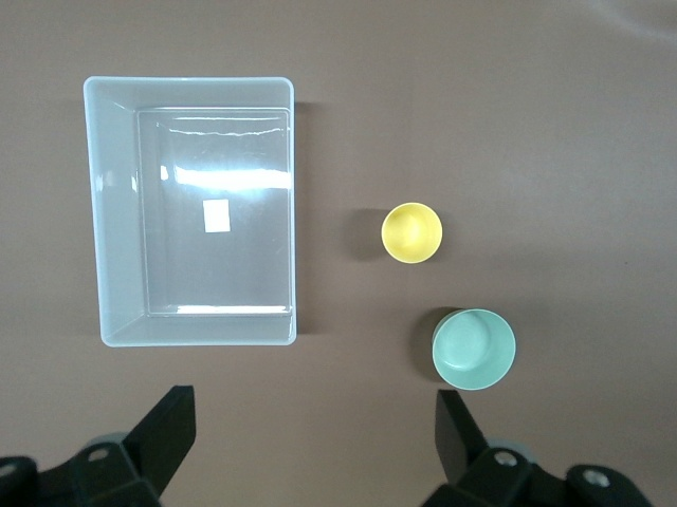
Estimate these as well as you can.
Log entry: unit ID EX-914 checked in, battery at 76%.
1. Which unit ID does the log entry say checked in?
The log entry says unit EX-914 checked in.
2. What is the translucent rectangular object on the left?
A plastic bin
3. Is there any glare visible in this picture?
Yes, bright light reflects off the bottom of the plastic container.
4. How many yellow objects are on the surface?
One
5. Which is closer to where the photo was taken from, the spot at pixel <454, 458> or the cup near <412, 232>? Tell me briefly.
The spot at pixel <454, 458>, I think.
